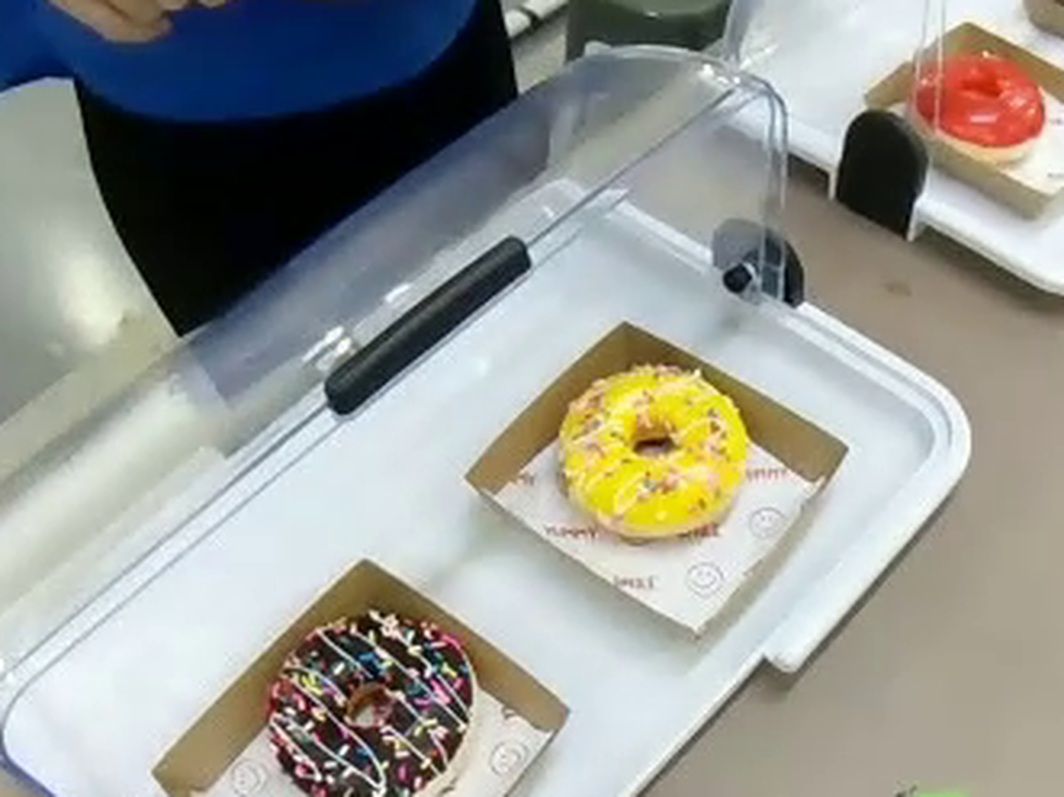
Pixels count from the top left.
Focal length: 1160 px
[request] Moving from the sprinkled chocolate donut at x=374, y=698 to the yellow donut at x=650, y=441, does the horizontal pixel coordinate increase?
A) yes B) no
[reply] A
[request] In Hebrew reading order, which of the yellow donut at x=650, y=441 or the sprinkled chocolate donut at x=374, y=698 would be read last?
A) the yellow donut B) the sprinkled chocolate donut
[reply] B
